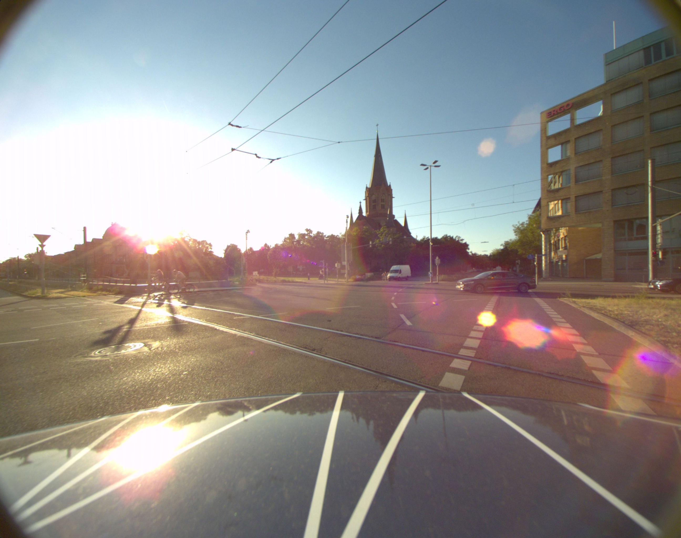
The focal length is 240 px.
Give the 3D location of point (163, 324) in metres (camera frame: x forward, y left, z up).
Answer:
(7.82, 5.83, -1.74)

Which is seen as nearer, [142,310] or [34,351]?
[34,351]

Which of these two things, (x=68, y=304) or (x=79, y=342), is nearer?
(x=79, y=342)

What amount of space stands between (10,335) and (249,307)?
665 cm

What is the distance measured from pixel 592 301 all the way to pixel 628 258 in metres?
24.3

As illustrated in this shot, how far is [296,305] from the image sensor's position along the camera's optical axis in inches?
447

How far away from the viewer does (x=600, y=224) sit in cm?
2908

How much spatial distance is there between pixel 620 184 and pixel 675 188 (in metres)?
3.77

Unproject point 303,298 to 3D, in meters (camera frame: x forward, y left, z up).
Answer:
(14.11, 2.26, -1.61)

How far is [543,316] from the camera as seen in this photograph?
7.80m

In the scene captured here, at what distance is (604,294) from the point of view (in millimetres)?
14620

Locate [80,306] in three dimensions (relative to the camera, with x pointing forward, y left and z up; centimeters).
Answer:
(1287, 1408, -187)

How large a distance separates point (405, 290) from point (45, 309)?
2145cm

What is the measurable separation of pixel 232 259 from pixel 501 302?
52687mm

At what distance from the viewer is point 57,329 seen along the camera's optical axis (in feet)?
24.5

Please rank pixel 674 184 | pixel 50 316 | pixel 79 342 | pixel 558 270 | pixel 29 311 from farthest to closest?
pixel 558 270, pixel 674 184, pixel 29 311, pixel 50 316, pixel 79 342

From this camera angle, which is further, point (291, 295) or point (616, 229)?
point (616, 229)

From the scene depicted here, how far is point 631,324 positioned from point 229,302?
15199mm

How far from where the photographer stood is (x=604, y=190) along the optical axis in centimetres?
2707

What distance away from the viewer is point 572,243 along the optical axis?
121 ft

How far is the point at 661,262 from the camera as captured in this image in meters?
24.6

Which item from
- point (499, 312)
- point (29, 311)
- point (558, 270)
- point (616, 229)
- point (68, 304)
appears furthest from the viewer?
point (558, 270)

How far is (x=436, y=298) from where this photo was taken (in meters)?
13.8
